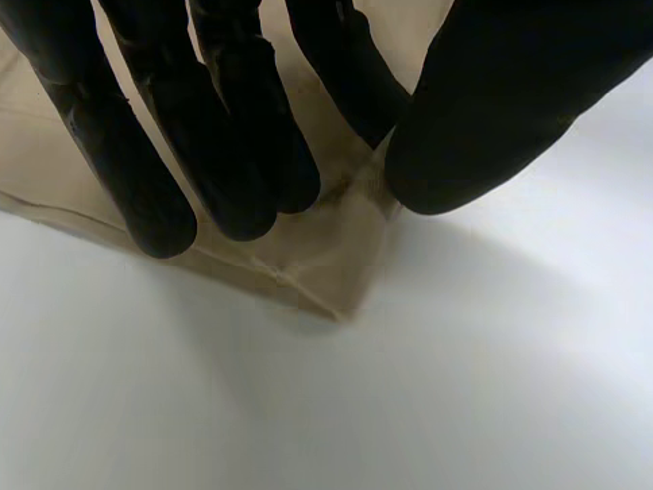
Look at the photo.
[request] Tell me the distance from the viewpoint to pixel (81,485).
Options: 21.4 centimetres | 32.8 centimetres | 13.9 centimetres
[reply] 21.4 centimetres
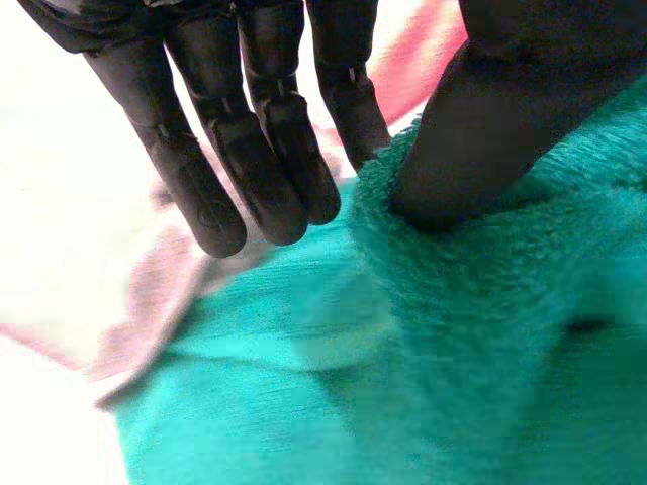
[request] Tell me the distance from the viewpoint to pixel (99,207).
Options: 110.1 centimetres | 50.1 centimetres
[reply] 50.1 centimetres
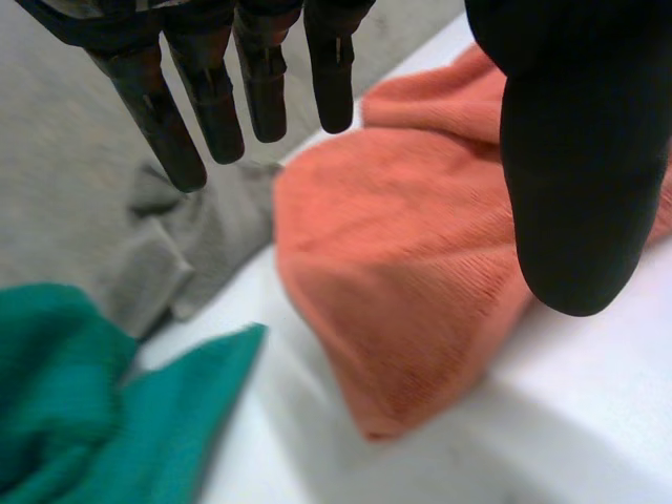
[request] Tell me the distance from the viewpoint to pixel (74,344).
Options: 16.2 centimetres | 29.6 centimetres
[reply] 29.6 centimetres
